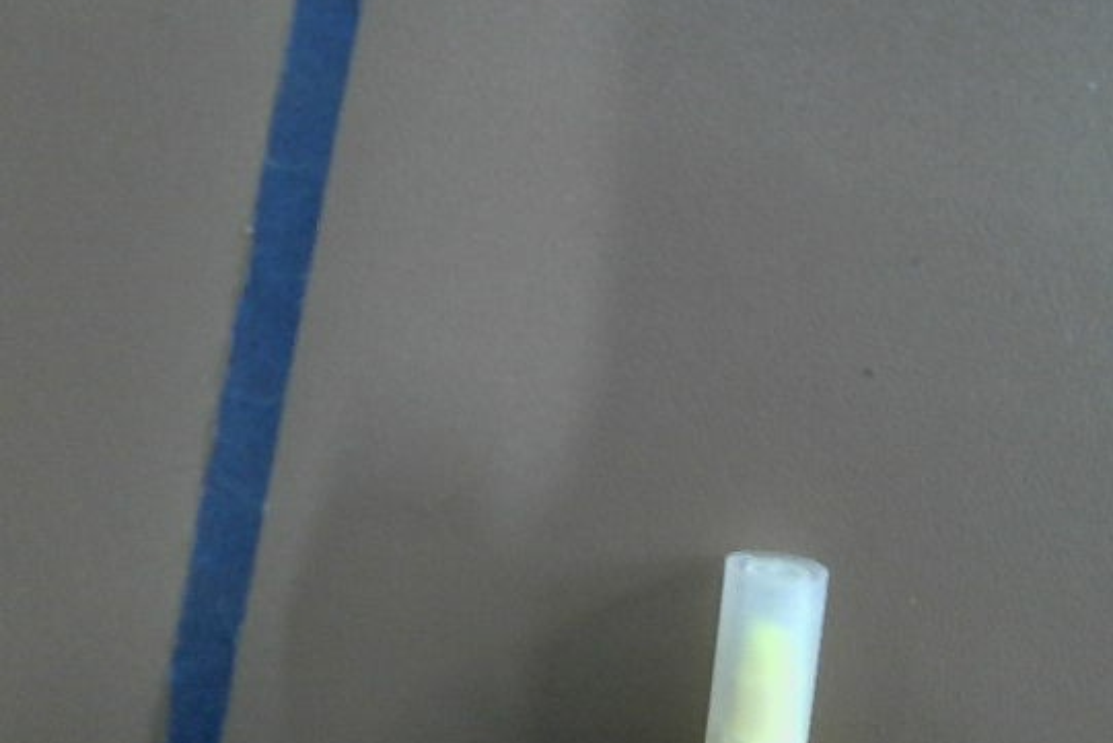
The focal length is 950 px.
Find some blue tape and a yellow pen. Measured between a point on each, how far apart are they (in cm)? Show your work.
Blue tape: at (317, 58), depth ≈ 14.6 cm
Yellow pen: at (774, 593), depth ≈ 14.3 cm
Difference across the image ≈ 10.7 cm
Depth difference = 14.6 - 14.3 = 0.3 cm
Straight-line distance = √(difference across the image² + depth difference²) = √(10.7² + 0.3²) = 10.7 cm
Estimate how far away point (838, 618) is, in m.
0.15
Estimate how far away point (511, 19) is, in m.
0.15
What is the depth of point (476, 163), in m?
0.15
